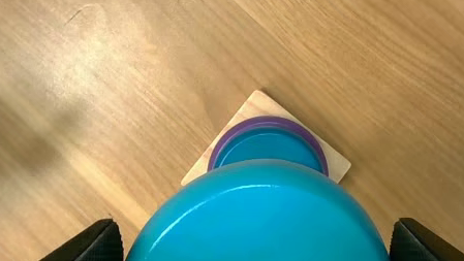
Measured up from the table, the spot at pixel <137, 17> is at 0.000 m.
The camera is 0.290 m above the table.
